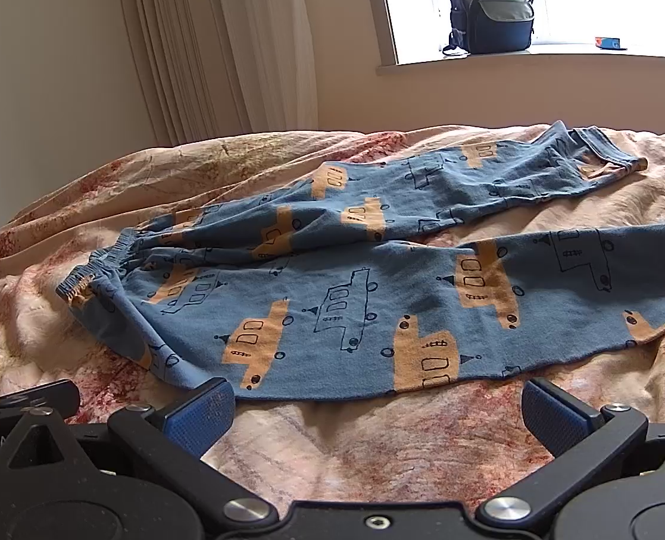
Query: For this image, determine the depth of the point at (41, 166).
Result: Roughly 1.704 m from the viewpoint.
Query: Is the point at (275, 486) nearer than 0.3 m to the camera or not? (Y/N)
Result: Y
